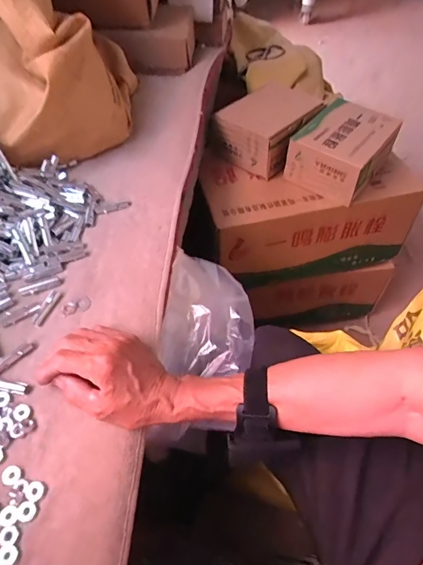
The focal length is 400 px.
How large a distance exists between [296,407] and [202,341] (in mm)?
165

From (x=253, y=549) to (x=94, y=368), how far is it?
451 millimetres

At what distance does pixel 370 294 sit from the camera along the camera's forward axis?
87.0 centimetres

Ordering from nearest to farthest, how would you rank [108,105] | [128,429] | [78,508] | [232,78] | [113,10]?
[78,508]
[128,429]
[108,105]
[113,10]
[232,78]

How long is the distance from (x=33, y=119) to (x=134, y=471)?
42.3cm

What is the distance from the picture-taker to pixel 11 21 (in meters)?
0.49

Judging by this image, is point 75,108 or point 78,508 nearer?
point 78,508

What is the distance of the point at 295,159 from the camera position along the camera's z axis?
26.03 inches

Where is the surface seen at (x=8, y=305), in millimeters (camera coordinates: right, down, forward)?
(-219, 26, 434)

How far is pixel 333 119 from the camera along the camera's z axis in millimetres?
670

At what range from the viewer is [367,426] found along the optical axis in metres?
0.33

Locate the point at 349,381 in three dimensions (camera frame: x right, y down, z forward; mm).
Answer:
(114, 82, 323)

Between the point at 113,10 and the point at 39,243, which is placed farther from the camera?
the point at 113,10

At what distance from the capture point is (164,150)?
1.970ft

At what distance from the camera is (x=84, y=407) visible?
35.3 centimetres

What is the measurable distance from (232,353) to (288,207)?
0.31m

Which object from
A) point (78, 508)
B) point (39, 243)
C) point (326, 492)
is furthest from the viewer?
point (39, 243)

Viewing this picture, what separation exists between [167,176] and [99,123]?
4.79 inches

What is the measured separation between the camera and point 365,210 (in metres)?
0.68

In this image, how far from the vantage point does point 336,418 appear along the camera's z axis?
32.8 cm

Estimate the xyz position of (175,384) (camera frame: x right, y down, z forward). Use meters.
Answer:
(-0.034, 0.097, 0.372)

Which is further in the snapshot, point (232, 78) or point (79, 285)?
point (232, 78)

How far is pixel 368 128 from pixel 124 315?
1.698ft
